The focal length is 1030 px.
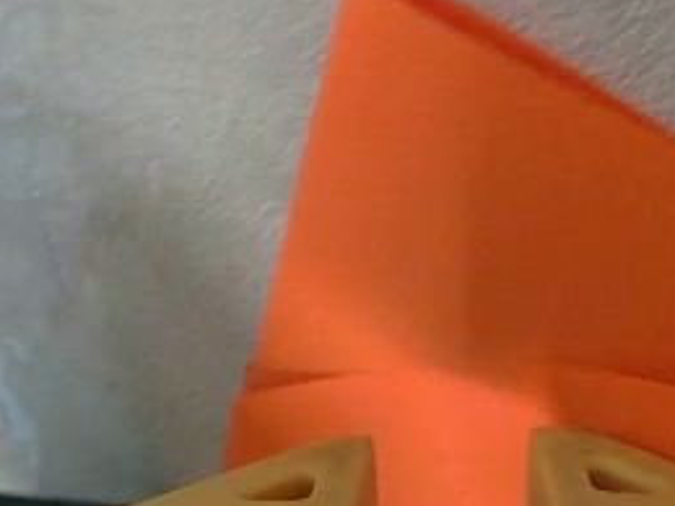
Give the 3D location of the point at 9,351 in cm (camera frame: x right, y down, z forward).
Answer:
(-5.2, 1.5, 17.3)

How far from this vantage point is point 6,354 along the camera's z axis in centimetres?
17.4

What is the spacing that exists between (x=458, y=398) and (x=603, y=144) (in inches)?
1.36

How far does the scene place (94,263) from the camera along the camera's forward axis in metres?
0.143

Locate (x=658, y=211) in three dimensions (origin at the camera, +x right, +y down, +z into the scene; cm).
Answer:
(2.5, -0.3, 7.9)

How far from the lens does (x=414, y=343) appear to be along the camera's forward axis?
0.343ft

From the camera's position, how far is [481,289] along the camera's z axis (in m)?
0.095

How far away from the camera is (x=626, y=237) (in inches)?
3.23

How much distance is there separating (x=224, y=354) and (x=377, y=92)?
0.167 ft

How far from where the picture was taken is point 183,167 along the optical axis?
12.1 centimetres

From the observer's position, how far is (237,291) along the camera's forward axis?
125 mm

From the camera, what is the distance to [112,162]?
130mm

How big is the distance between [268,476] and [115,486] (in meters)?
0.090

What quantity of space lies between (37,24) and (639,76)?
8.0 cm

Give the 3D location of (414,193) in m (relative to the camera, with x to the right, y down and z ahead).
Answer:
(0.007, -0.006, 0.095)

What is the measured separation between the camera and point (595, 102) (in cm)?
8.0

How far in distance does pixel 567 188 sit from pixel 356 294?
0.030m
